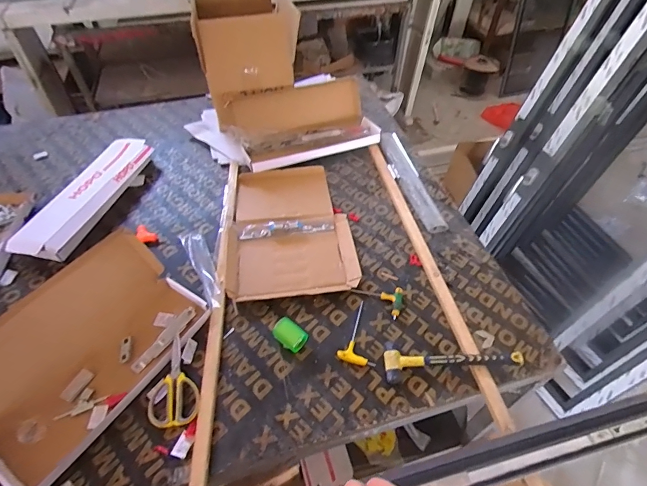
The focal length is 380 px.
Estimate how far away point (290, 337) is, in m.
0.76
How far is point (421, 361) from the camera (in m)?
0.72
